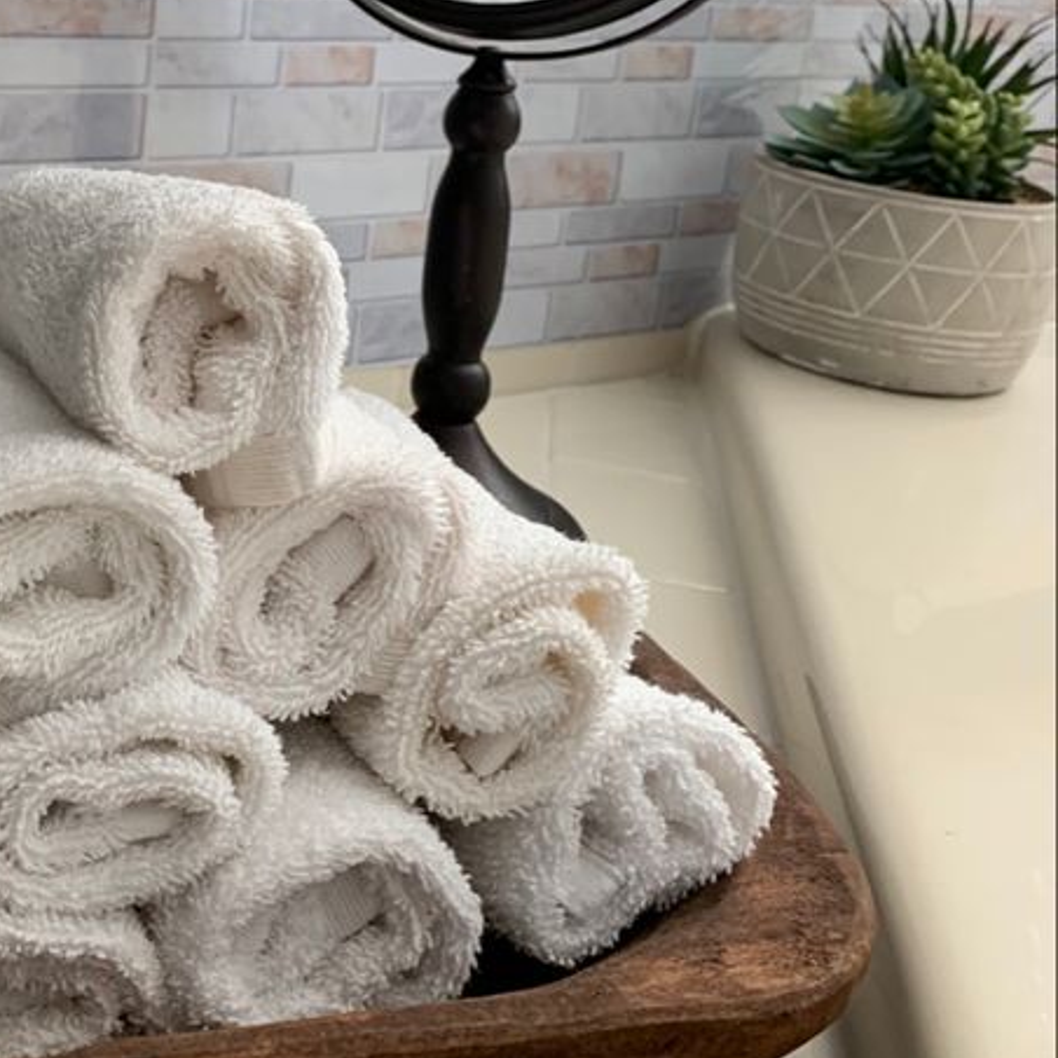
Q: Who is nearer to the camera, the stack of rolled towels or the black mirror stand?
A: The stack of rolled towels.
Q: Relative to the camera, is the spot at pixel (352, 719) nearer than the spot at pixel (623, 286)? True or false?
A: True.
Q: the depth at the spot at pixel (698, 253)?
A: 136 cm.
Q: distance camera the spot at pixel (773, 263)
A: 129 cm.
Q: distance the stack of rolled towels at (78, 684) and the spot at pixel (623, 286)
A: 66 cm.
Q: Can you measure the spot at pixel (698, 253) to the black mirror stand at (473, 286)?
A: 34 cm.
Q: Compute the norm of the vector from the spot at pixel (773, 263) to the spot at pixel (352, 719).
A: 59 cm.
